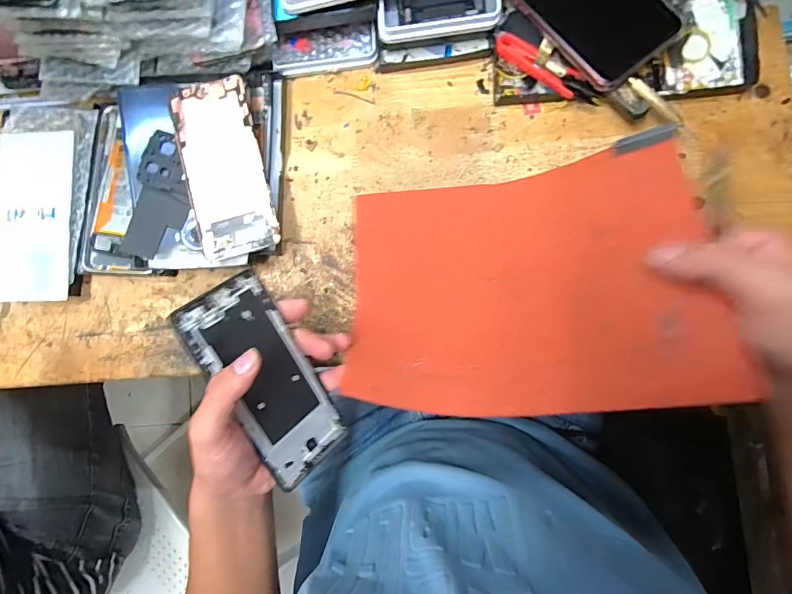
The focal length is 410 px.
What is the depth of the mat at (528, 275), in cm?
30.9
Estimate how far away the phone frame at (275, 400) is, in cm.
30.9
